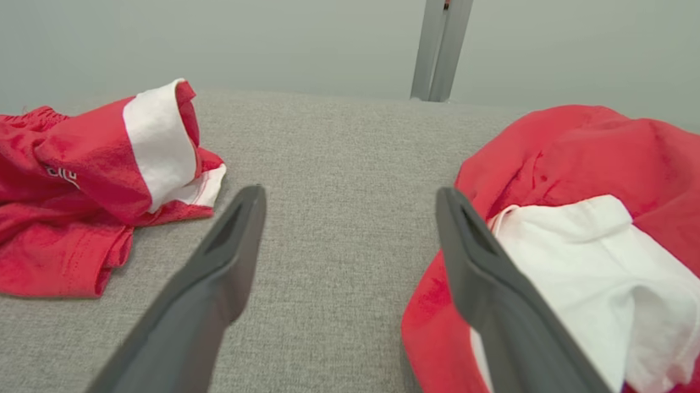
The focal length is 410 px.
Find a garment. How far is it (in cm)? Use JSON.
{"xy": [629, 300], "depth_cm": 14.4}
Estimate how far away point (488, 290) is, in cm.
7.7
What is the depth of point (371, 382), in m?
0.19
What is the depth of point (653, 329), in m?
0.15
